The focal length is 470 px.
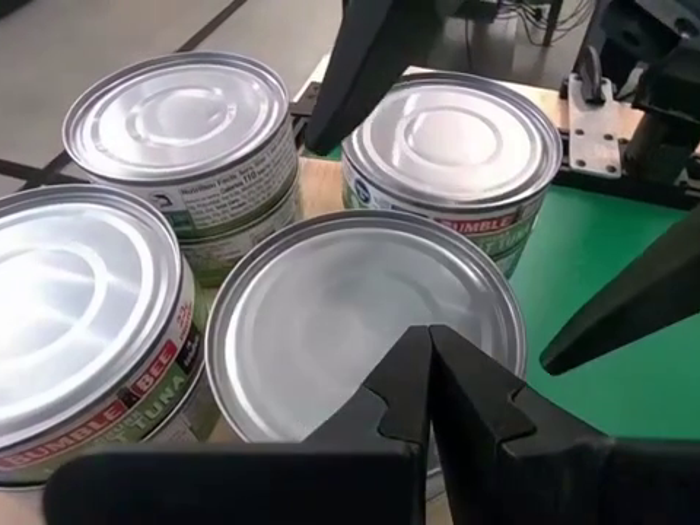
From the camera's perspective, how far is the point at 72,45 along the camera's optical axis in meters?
2.318

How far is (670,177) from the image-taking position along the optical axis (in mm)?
411

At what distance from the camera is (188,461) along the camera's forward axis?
0.035 metres

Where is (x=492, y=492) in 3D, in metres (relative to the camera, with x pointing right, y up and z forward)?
(0.019, -0.030, 0.060)

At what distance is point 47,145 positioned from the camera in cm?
186.4

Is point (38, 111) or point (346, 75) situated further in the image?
point (38, 111)

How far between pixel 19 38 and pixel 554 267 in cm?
283.7

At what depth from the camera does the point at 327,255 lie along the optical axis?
13.3cm

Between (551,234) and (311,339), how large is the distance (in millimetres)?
348

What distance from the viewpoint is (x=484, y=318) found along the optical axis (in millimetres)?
119

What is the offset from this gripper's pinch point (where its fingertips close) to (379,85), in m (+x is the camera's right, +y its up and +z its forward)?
(-0.011, 0.067, 0.018)

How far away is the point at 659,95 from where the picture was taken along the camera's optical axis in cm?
37.9

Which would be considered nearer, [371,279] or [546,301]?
[371,279]

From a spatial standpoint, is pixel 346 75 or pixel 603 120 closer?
pixel 346 75

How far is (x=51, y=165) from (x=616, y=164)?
1929 millimetres

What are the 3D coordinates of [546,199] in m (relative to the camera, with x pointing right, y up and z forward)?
(0.186, 0.060, 0.435)

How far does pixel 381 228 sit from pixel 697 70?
377 mm

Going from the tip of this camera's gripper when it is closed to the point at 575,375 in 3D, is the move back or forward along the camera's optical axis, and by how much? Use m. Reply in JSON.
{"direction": "forward", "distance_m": 0.217}

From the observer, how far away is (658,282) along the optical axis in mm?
94

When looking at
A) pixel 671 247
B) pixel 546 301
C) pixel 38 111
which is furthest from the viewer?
pixel 38 111

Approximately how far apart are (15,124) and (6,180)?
0.334 m

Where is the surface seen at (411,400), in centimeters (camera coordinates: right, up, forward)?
(0.9, -2.0, 6.8)

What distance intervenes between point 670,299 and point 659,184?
1.311 feet

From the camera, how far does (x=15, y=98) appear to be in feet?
6.747

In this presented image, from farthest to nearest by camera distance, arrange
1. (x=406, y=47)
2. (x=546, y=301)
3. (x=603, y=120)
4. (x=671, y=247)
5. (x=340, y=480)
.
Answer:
(x=603, y=120)
(x=546, y=301)
(x=406, y=47)
(x=671, y=247)
(x=340, y=480)

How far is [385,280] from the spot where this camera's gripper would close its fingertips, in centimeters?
2.7

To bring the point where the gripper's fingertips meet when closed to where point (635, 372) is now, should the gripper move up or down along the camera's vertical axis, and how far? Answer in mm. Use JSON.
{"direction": "down", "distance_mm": 60}
